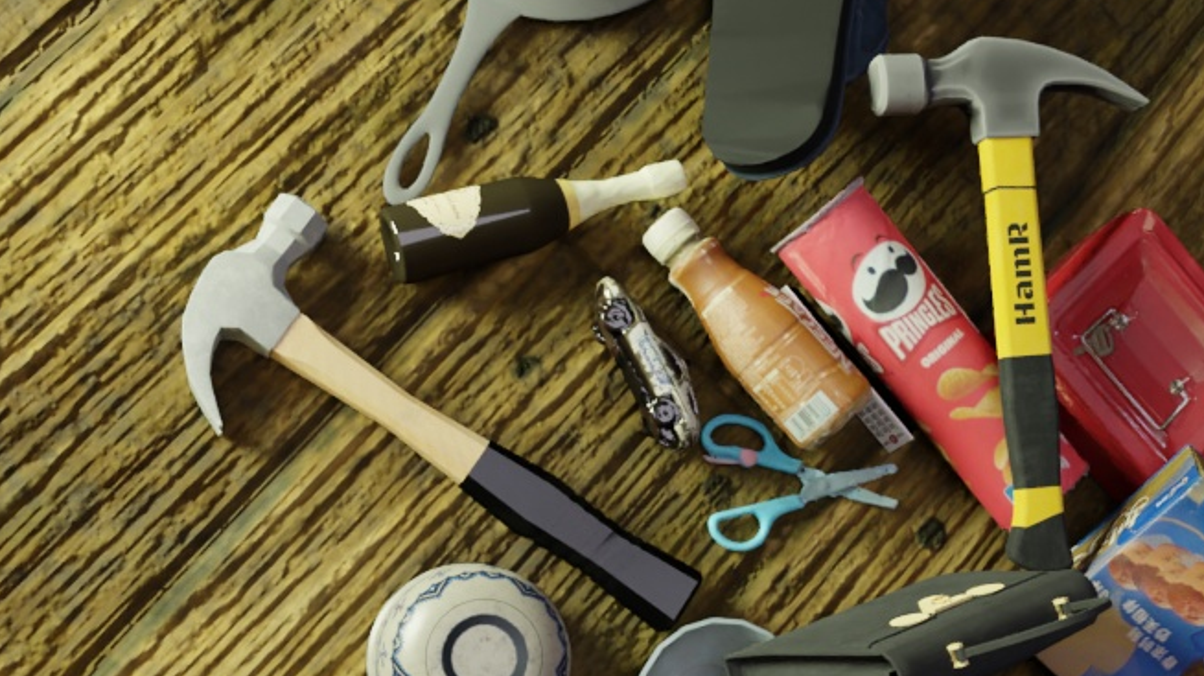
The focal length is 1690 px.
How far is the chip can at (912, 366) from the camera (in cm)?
106.0
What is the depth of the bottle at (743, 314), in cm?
103.0
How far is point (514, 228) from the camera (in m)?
0.980
